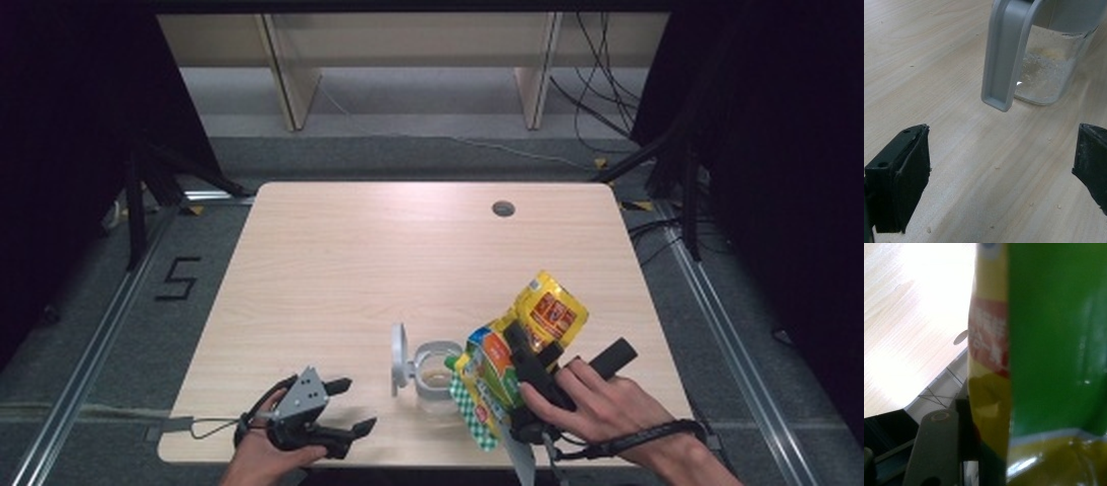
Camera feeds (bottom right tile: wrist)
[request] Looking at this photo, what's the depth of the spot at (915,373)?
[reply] about 61.1 cm
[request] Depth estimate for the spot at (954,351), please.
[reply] about 68.1 cm
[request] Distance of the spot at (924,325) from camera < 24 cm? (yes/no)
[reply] no
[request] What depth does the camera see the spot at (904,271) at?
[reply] about 27.6 cm
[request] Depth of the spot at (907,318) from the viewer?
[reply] about 36.7 cm
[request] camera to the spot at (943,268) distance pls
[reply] about 32.0 cm
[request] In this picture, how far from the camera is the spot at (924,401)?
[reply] about 279.5 cm
